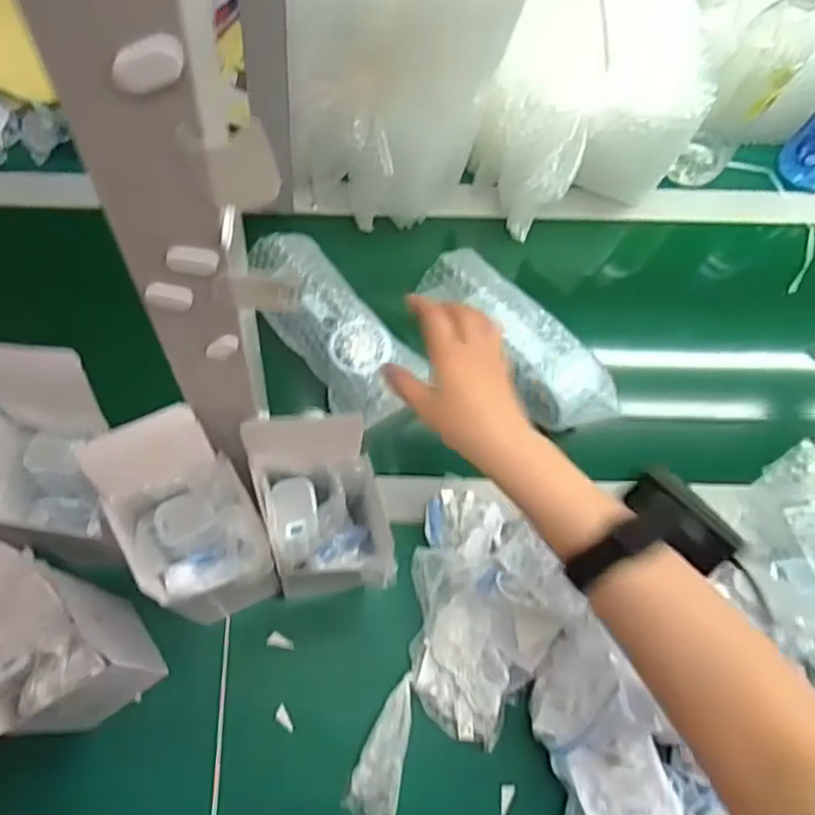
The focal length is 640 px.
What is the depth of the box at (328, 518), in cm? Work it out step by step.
Edge pixels: (296, 415), (343, 592)
True span ≈ 11.9 cm
Apparent span = √((343 - 296)² + (592 - 415)²) = 183 px
Distance = focal length × true span / apparent span = 640 × 11.9 / 183 = 41.6 cm
